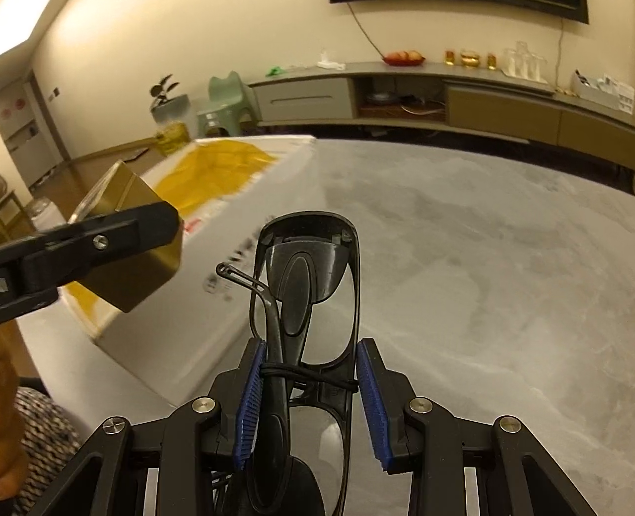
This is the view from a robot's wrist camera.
Can you measure the grey table at pixel 511,286 to the box at pixel 243,197?
1. 30 centimeters
2. 15 centimeters
=> 1
Can you measure the spot at 399,360 to the spot at 87,394?
1. 22 centimeters
2. 13 centimeters
3. 65 centimeters
4. 37 centimeters
=> 4
Can you measure the spot at 395,117 to the spot at 86,158?
1. 989 centimeters
2. 455 centimeters
=> 2
